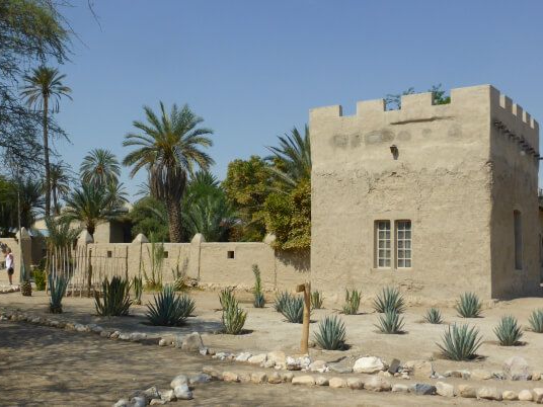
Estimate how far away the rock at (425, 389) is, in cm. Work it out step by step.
Edge pixels: (411, 389), (436, 389)
True size ≈ 31.0 cm
Size in the image = 436 − 411 = 25 px
Focal length ≈ 630 px
Distance from the camera = focal length × true size / size in the image = 630 × 31.0 / 25 = 781.2 cm
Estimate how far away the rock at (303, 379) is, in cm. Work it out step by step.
Edge pixels: (291, 380), (315, 380)
True size ≈ 31.7 cm
Size in the image = 315 − 291 = 24 px
Distance from the camera = focal length × true size / size in the image = 630 × 31.7 / 24 = 832.1 cm
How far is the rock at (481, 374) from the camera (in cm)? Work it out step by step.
Edge pixels: (470, 373), (493, 375)
True size ≈ 31.2 cm
Size in the image = √((493 − 470)² + (375 − 373)²) = 23 px
Distance from the camera = focal length × true size / size in the image = 630 × 31.2 / 23 = 854.6 cm
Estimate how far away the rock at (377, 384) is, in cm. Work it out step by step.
Edge pixels: (364, 383), (391, 385)
True size ≈ 34.5 cm
Size in the image = √((391 − 364)² + (385 − 383)²) = 27 px
Distance from the camera = focal length × true size / size in the image = 630 × 34.5 / 27 = 805.0 cm
